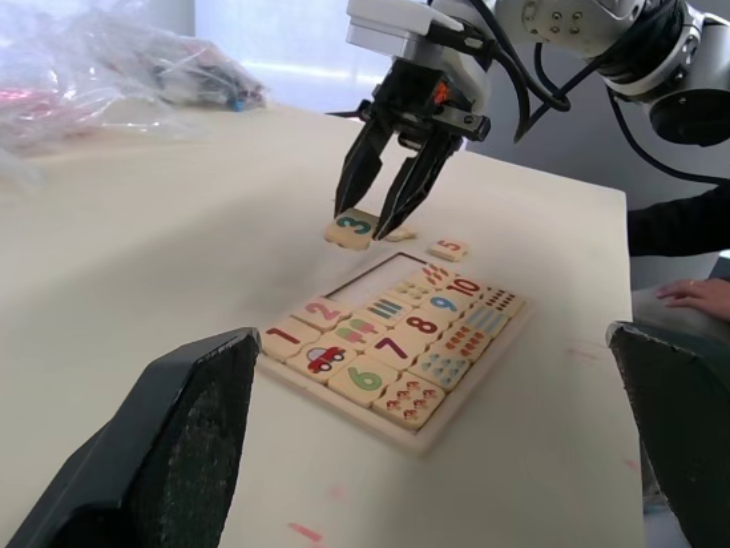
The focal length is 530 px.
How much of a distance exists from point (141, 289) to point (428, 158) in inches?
7.91

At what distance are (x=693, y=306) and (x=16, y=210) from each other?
94.3 centimetres

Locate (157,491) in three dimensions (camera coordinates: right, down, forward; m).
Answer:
(-0.024, 0.025, 0.060)

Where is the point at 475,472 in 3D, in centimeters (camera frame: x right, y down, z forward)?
(5.2, 9.4, 24.4)

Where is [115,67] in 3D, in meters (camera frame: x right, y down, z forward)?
(-0.321, -0.266, 0.688)

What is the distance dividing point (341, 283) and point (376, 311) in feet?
0.142

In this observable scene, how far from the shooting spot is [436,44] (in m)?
0.284

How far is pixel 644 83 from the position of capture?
37.2 cm

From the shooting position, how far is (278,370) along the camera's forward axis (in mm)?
287

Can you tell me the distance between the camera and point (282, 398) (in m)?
0.269

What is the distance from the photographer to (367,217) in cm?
34.9

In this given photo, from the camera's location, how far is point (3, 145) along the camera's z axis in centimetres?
48.4

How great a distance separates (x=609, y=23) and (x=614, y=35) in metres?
0.012

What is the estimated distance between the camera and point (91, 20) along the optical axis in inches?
26.95

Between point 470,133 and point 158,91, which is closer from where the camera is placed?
point 470,133

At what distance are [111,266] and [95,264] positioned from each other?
11 mm

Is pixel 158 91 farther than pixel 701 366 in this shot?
Yes

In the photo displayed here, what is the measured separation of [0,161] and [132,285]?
0.227m

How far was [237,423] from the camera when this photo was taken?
90 mm

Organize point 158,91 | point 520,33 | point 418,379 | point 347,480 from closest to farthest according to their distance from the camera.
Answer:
point 347,480 → point 418,379 → point 520,33 → point 158,91

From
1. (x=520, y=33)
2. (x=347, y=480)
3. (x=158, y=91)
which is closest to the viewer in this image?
(x=347, y=480)

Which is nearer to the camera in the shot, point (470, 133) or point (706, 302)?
point (470, 133)

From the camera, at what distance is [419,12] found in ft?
0.854
